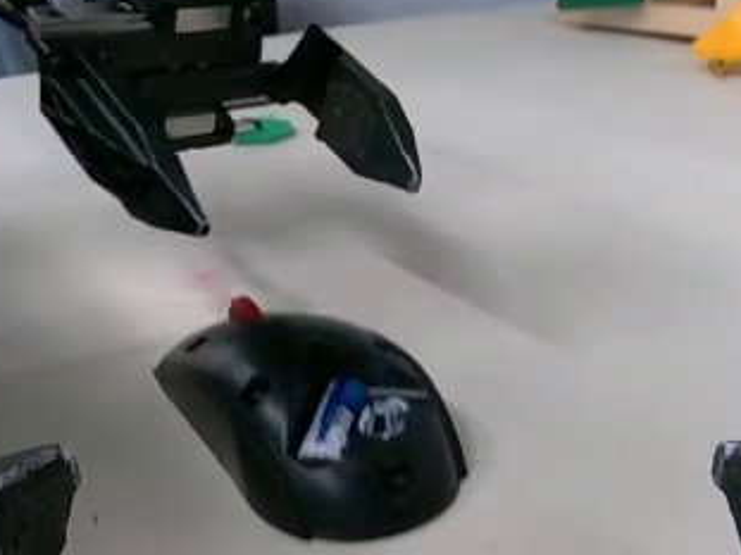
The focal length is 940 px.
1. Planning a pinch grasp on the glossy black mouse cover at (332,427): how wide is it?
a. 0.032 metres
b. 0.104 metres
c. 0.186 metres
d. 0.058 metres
d
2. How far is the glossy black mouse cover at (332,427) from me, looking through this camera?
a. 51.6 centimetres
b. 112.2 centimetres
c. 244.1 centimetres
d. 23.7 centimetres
d
